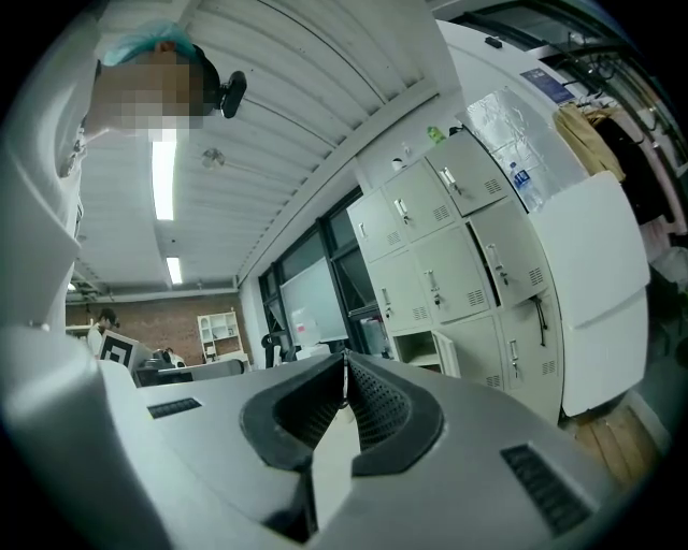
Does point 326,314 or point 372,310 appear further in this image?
point 326,314

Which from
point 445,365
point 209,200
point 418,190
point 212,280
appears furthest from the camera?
point 212,280

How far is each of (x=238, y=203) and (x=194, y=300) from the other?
3.246 meters

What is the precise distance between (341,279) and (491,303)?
1.723 metres

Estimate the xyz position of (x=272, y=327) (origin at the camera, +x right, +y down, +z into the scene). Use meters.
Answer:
(-1.785, 1.307, 3.721)

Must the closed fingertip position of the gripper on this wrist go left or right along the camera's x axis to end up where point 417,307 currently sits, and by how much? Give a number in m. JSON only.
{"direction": "right", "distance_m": 0.397}

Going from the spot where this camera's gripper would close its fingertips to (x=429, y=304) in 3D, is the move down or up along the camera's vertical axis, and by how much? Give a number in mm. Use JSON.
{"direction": "down", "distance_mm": 105}

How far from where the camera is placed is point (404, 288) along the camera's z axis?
0.876 meters

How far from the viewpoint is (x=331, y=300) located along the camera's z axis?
7.753 ft

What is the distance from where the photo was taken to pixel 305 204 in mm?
2140

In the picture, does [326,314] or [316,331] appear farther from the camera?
[326,314]

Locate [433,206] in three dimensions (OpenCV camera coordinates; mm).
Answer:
(459, -349, 751)

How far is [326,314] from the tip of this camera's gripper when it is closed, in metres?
2.426

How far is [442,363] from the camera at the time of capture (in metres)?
0.725

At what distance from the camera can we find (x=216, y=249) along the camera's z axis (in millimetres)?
2678

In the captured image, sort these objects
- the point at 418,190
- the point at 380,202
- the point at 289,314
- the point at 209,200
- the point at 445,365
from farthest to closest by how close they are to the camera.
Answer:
the point at 289,314 → the point at 209,200 → the point at 380,202 → the point at 418,190 → the point at 445,365

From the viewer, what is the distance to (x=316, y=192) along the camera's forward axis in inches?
78.50

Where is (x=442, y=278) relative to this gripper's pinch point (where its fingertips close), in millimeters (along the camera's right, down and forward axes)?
(487, -30, 631)

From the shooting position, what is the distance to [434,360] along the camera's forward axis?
2.671 ft

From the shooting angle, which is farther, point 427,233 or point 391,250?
point 391,250

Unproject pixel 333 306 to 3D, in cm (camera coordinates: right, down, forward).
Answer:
(-16.5, 47.5, 234.1)

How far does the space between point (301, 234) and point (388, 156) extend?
188.4 cm

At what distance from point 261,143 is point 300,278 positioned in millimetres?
2108

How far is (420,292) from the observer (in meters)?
0.815

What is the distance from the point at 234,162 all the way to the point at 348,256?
5.726ft

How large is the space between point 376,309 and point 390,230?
1088mm

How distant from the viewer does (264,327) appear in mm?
3625
